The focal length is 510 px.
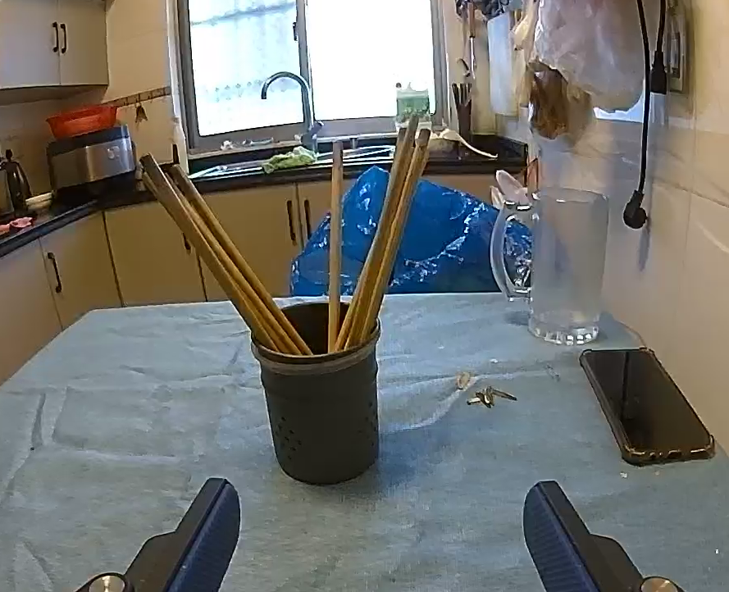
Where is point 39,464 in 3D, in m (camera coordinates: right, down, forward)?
(-0.270, 0.130, 0.335)

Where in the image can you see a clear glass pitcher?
(567,267)

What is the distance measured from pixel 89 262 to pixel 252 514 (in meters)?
1.516

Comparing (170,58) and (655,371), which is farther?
(170,58)

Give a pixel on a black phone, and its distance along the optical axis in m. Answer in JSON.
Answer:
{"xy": [646, 404], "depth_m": 0.357}

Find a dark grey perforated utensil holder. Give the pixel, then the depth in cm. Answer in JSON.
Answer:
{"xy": [321, 412], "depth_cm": 29.6}

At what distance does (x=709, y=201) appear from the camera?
0.484m

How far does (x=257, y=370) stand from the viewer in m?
0.472

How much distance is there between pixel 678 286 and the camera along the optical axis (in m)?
0.572

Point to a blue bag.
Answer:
(431,239)

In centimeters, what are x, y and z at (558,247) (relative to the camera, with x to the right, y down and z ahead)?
(18.7, -5.1, 46.4)

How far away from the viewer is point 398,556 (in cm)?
25.4

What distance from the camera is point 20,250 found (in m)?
1.166

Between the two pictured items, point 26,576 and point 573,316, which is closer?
point 26,576

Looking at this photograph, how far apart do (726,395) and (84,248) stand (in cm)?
170.7

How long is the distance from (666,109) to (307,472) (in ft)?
2.080

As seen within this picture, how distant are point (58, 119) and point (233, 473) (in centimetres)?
200.5

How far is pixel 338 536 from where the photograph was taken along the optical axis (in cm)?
27.2

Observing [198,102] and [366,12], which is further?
[198,102]

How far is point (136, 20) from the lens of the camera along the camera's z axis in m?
1.833

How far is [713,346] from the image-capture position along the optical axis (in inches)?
19.01
